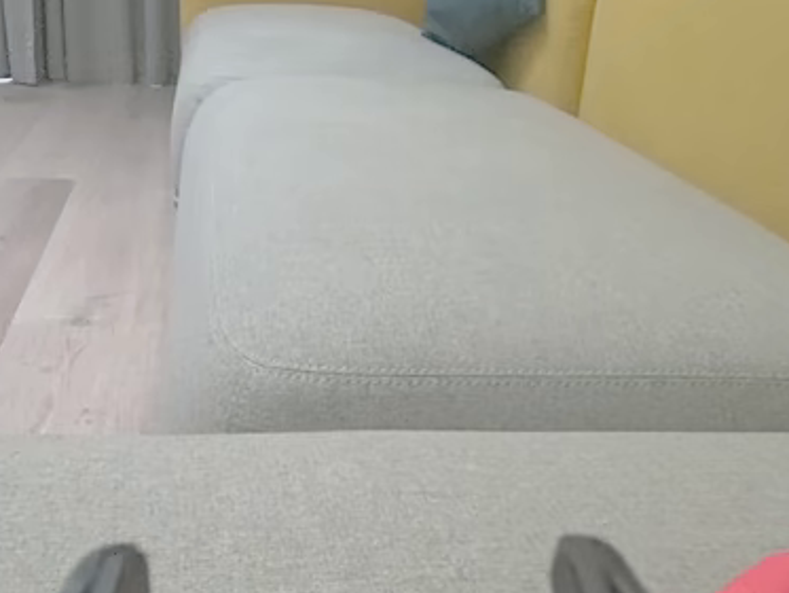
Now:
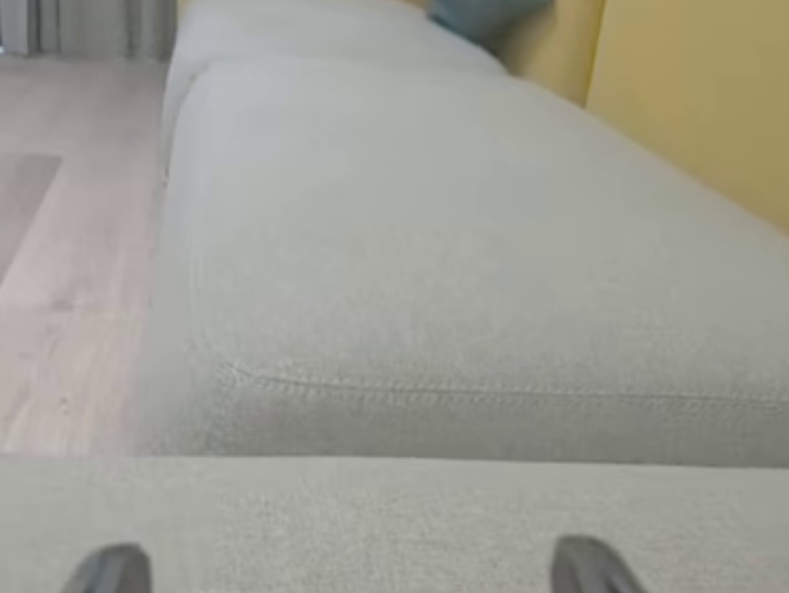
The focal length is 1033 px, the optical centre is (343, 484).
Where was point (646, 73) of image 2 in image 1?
[634, 80]
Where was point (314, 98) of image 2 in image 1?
[316, 114]
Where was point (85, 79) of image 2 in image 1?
[92, 106]
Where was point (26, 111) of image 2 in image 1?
[37, 138]
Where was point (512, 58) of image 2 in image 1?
[506, 71]
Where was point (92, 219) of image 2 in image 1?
[105, 239]
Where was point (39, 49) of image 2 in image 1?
[46, 78]
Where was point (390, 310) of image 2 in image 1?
[392, 303]
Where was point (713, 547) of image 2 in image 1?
[681, 491]
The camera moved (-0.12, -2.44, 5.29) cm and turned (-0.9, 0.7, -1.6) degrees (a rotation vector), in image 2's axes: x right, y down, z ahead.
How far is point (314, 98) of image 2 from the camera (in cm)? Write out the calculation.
Same point in image 1: (316, 114)
Lens distortion: small
Corrected for the turn = (316, 114) rotated by (0.9, -0.7, 1.6) degrees = (314, 95)
Shift in y = 95 - 98 = -3 px, too small to triangulate
Depth ~ 117.2 cm
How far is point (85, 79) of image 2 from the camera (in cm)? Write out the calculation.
Same point in image 1: (92, 106)
Lens distortion: small
Corrected for the turn = (92, 106) rotated by (0.9, -0.7, 1.6) degrees = (88, 79)
Shift in x = 88 - 85 = 3 px, too small to triangulate
Depth ~ 307.0 cm
